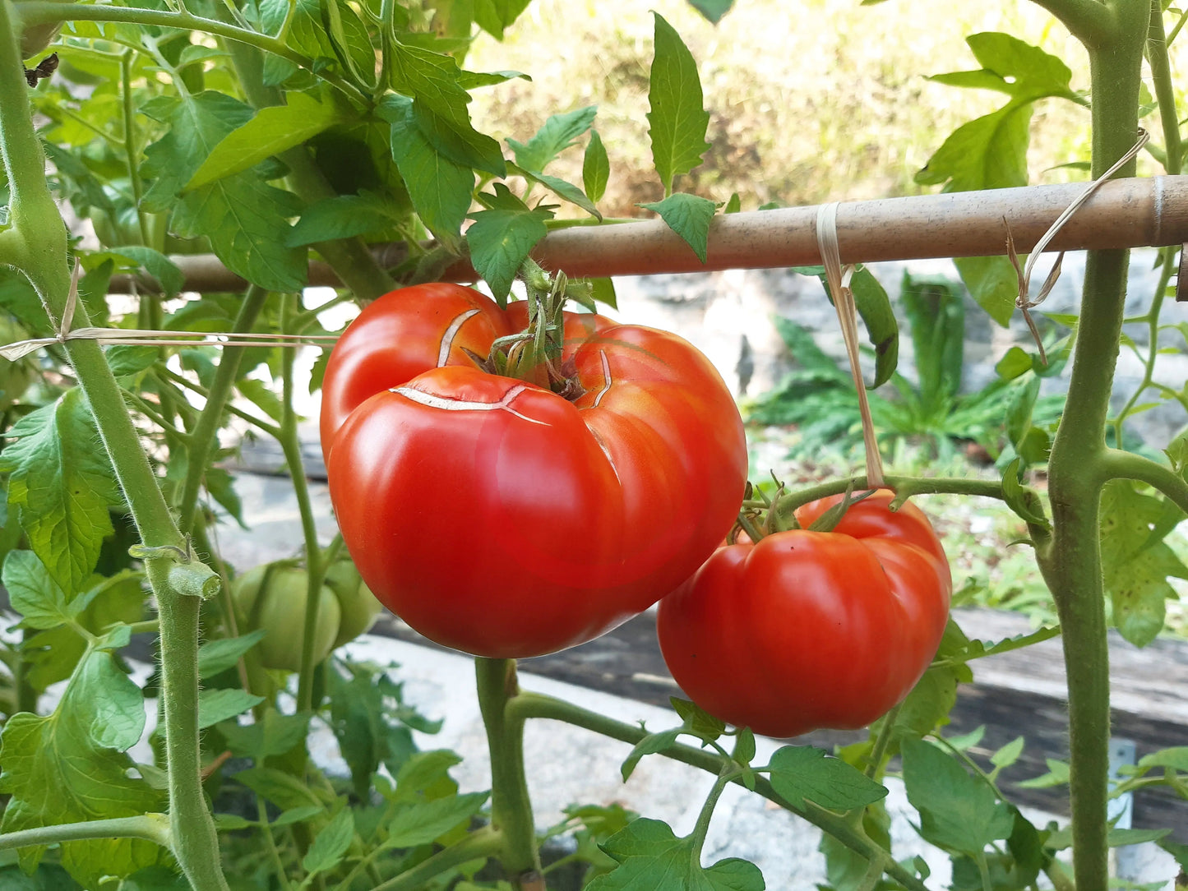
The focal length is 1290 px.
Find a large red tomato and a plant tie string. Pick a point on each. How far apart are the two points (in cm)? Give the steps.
Large red tomato: at (524, 473), depth: about 33.3 cm
Plant tie string: at (848, 330), depth: about 39.6 cm
Difference in the image plane: about 10.5 cm
Depth difference = 39.6 - 33.3 = 6.3 cm
Distance = sqrt(difference in the image plane^2 + depth difference^2) = sqrt(10.5^2 + 6.3^2) = 12.2 cm
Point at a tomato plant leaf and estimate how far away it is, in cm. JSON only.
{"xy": [226, 200], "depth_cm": 42.0}
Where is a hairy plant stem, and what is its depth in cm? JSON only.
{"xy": [306, 515], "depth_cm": 56.6}
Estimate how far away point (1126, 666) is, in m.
0.780
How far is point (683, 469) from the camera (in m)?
0.357
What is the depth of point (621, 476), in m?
0.346
